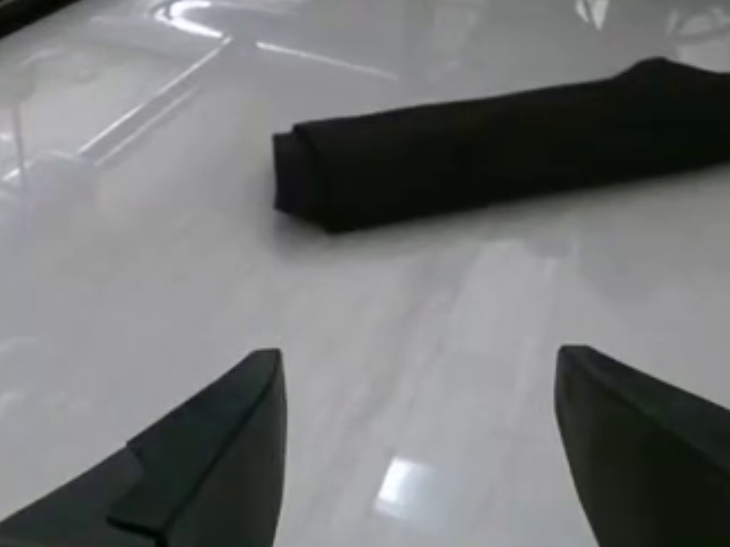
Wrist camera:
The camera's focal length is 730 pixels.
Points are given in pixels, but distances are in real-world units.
d(the spot at pixel (7, 507), the spot at pixel (572, 181)) ... 281 millimetres
the spot at pixel (93, 258) camera distance ... 312 millimetres
closest between the spot at pixel (41, 462) and the spot at pixel (722, 148) ... The spot at pixel (41, 462)
camera range gap the spot at pixel (276, 150) over the spot at pixel (7, 507) ... 123 millimetres
the spot at pixel (572, 181) depth value ... 363 millimetres
viewer distance to the spot at pixel (114, 376) ... 262 millimetres
point-to-point distance the spot at pixel (93, 258)–the spot at pixel (276, 150) ... 96 millimetres
